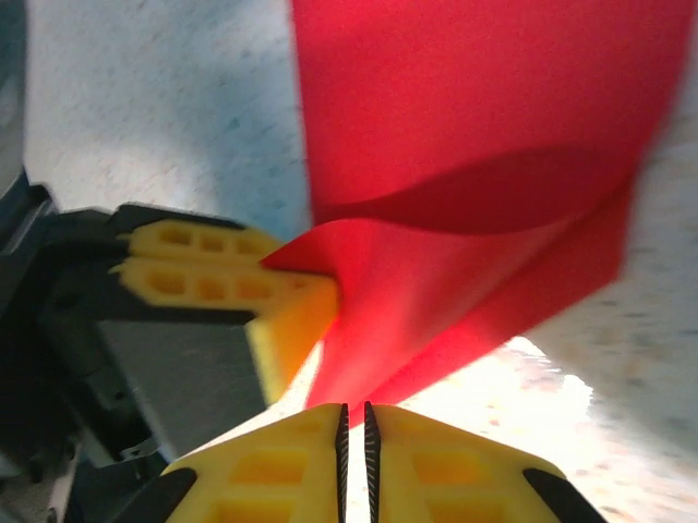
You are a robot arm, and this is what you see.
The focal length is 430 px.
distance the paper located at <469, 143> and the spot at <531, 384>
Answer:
59 mm
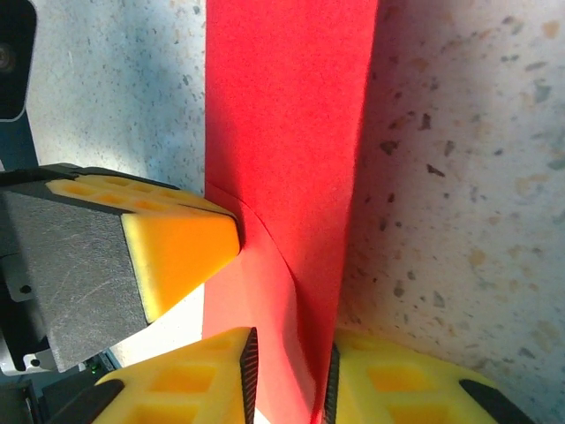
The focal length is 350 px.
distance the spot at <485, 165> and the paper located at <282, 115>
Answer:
53 mm
